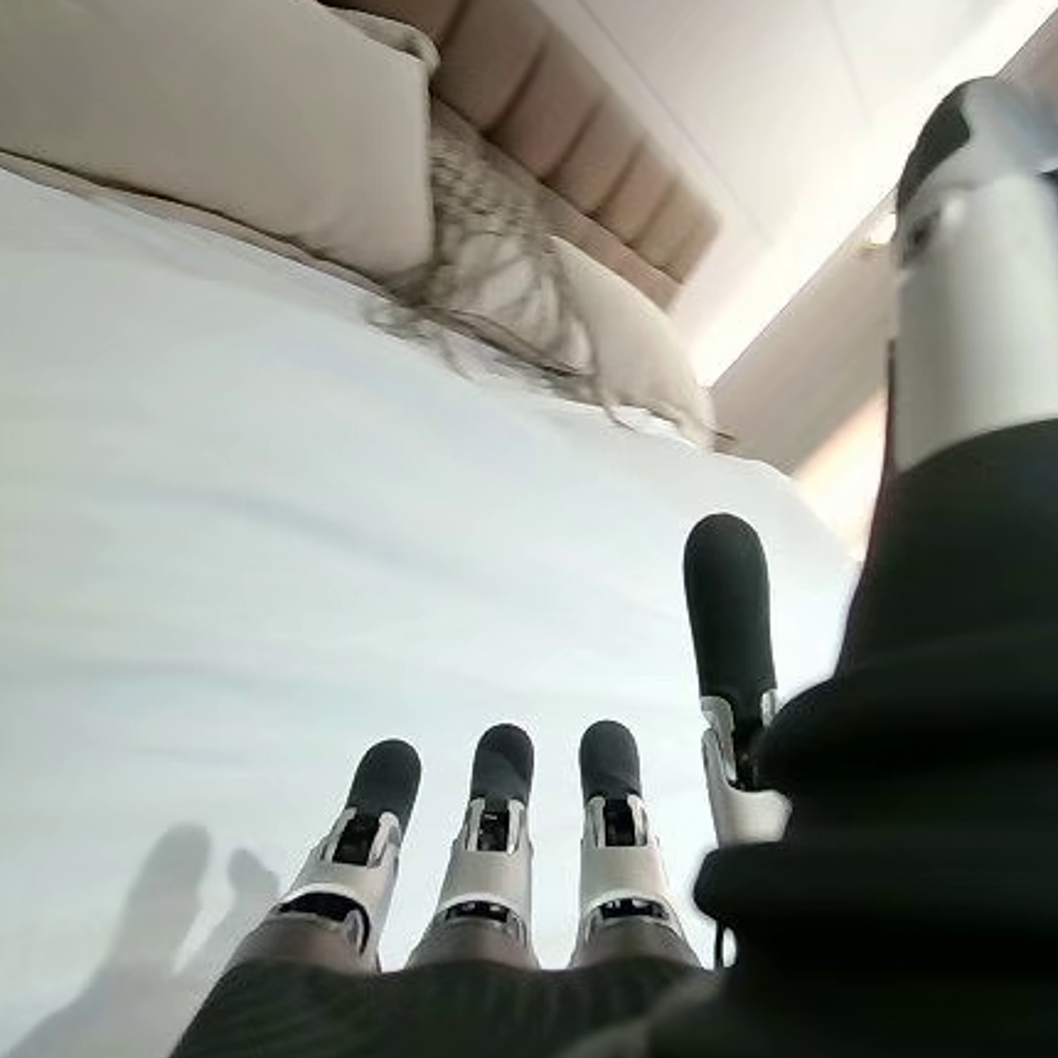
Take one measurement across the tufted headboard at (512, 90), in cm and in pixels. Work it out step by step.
Actual span ≈ 21.7 cm
Opposite edges: (476, 130), (563, 36)
Span in pixels = √((563 − 476)² + (130 − 36)²) = 128 px
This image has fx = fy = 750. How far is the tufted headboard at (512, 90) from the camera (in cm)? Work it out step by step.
Distance from the camera = focal length × actual span / span in pixels = 750 × 21.7 / 128 = 127.1 cm
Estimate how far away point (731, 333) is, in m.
2.82
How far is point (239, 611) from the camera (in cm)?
31.8
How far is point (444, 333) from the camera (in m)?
1.02
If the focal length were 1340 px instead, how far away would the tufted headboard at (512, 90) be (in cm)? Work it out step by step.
Distance from the camera = focal length × actual span / span in pixels = 1340 × 21.7 / 128 = 227.2 cm
